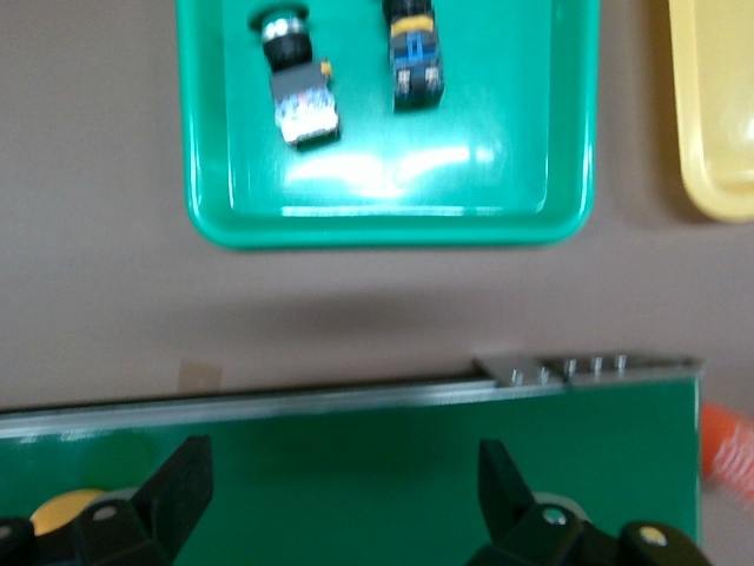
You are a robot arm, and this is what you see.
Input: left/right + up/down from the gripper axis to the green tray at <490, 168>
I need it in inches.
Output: Right 3.4 inches / up 4.7 inches.
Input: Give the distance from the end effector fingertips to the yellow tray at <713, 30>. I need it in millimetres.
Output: Roughly 344 millimetres.
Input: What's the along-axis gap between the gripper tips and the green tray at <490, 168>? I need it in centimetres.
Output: Roughly 15.3 centimetres.
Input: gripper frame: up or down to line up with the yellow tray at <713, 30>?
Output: Up.
